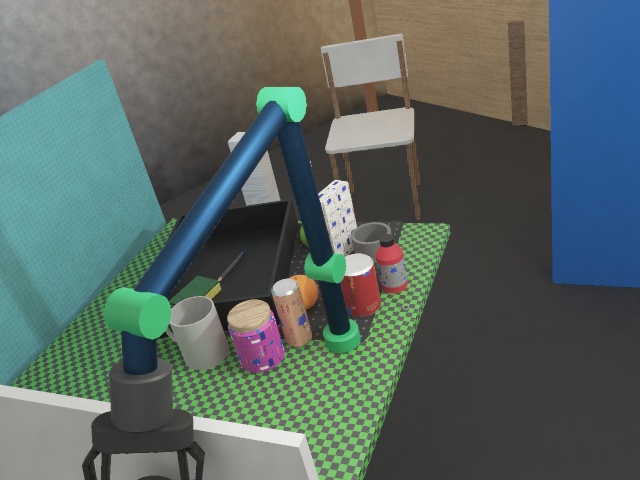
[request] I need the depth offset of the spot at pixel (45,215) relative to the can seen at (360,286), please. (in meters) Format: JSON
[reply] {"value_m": 0.21}
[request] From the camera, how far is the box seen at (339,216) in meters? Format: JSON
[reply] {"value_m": 1.46}
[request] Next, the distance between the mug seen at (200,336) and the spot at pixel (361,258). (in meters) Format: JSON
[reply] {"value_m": 0.35}
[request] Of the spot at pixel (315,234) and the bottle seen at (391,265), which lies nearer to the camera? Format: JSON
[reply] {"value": "spot at pixel (315,234)"}
